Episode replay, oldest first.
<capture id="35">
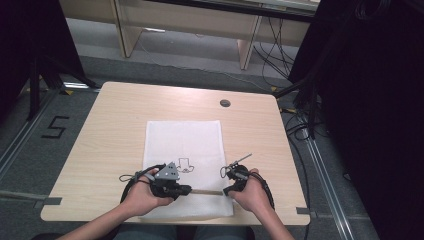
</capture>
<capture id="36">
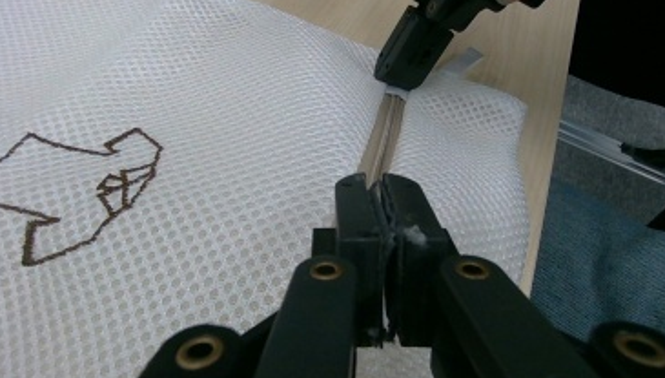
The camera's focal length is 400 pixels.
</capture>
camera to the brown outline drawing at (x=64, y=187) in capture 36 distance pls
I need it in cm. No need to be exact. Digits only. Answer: 16
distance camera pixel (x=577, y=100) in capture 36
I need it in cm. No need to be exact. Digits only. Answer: 131
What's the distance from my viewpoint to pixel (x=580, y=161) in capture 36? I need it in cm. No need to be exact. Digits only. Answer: 116
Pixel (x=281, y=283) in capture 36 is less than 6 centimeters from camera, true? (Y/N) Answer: N.
